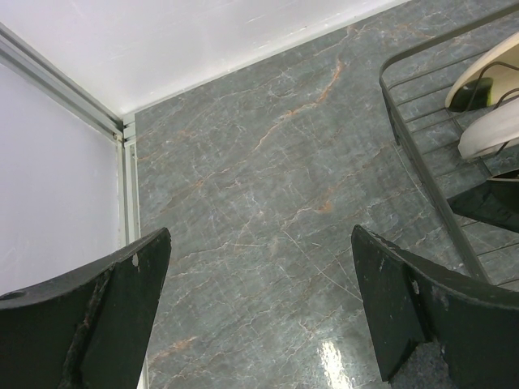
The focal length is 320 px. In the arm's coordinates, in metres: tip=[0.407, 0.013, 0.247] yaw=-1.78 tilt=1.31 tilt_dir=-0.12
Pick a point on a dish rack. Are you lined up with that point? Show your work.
Dish rack: at (427, 130)
Spot straight below the gripper: (331, 293)
Error right in the picture ≈ 0.134 m
Error up in the picture ≈ 0.184 m
Picture right, in the arm's axes = (cos(yaw), sin(yaw)) = (cos(-1.78), sin(-1.78)) = (-0.208, -0.978)
Picture up, in the arm's axes = (-sin(yaw), cos(yaw)) = (0.978, -0.208)
Move = error right × picture right + error up × picture up = 0.134 × (-0.208, -0.978) + 0.184 × (0.978, -0.208) = (0.152, -0.169) m
New position = tip + move = (0.407, 0.013) + (0.152, -0.169) = (0.559, -0.156) m
Length of the move = √(0.152² + (-0.169)²) = 0.227 m
Lined up (within 0.02 m)? 0.227 ≥ 0.02, so no
